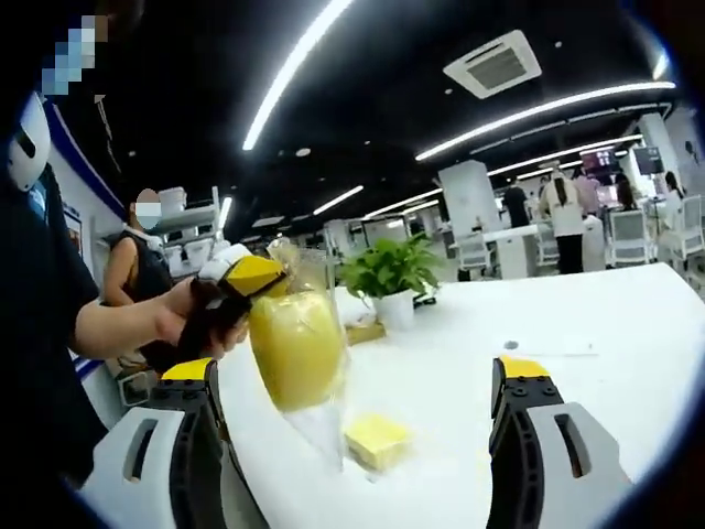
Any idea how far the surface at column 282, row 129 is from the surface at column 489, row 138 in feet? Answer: 13.3 ft.
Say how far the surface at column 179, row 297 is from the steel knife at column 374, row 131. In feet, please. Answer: Not found.
